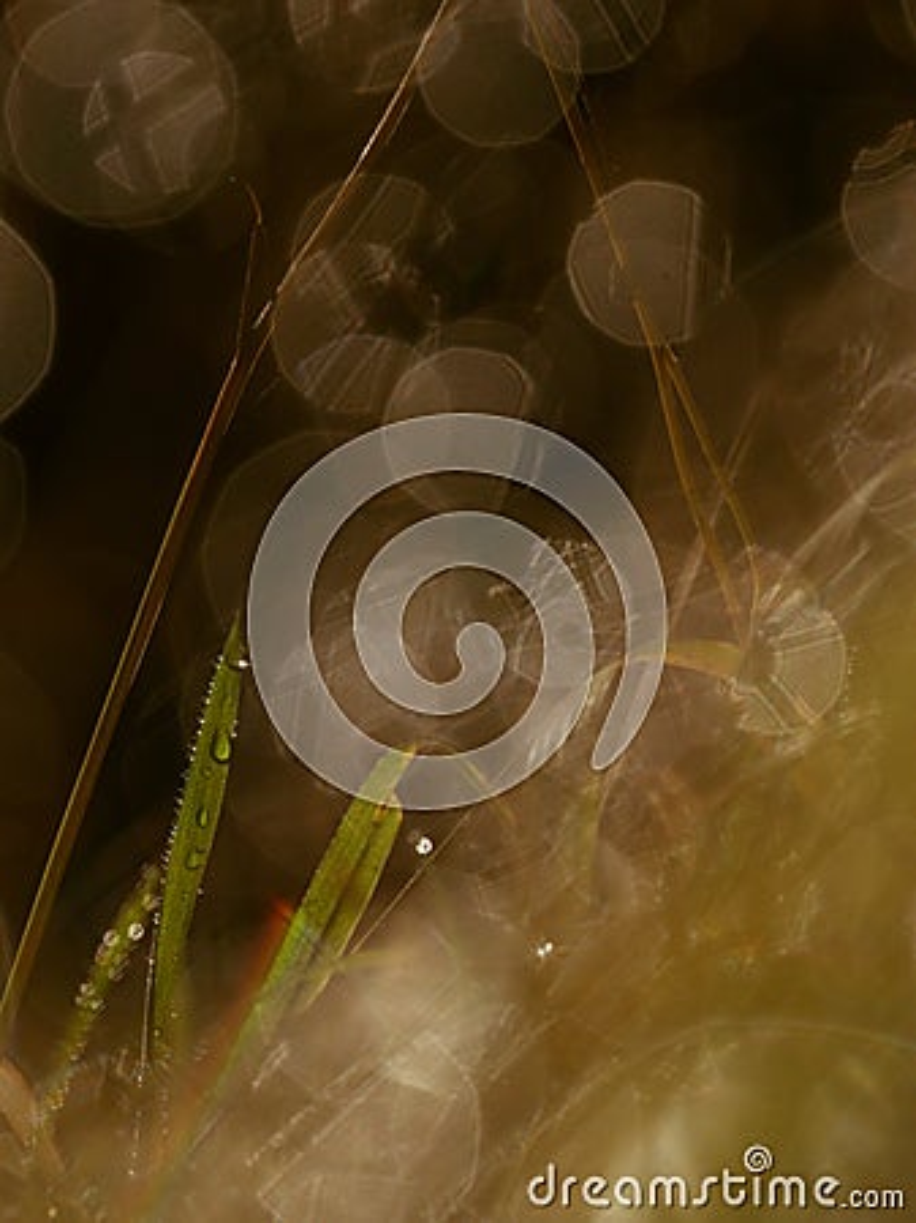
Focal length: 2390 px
the depth at the blurred grass blade at pixel (197, 835) in centimeters? -> 19.0 cm
So how far away from us is the surface at (585, 300) in this picture in centimeters? -> 23.5 cm
how far the surface at (20, 107) from the blurred grass blade at pixel (197, 835)
(Unit: centimeters) -> 7.9 cm
Depth estimate for the surface at (803, 909), please. (Unit: centimeters) -> 20.4 cm
From this vantage point, how far off is the surface at (20, 107) in centimeters? -> 22.8 cm
What depth would a depth sensor at the camera report for the surface at (289, 17) in centimeters? -> 23.3 cm
Next, the distance between the surface at (289, 17) and the surface at (803, 909). (Unit: centimeters) -> 9.9 cm
